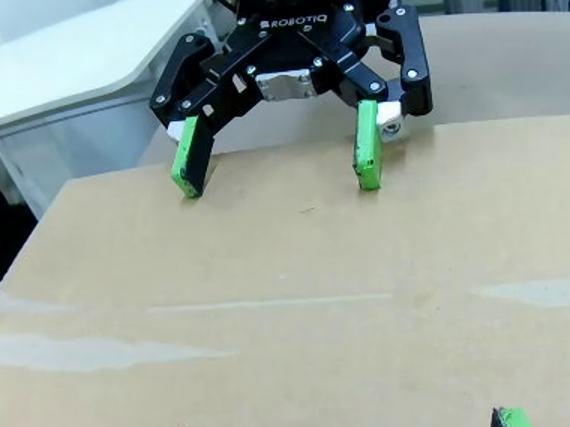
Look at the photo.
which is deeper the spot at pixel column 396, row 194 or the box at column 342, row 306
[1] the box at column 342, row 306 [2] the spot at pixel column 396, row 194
2
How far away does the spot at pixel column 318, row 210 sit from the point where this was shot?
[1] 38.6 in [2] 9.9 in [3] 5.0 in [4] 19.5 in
2
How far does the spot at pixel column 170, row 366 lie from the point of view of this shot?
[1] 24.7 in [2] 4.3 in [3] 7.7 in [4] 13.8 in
3
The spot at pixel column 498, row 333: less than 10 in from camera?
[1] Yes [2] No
1
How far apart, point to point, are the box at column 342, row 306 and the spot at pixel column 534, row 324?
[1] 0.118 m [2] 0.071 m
2
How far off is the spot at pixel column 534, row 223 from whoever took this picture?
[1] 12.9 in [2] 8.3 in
2
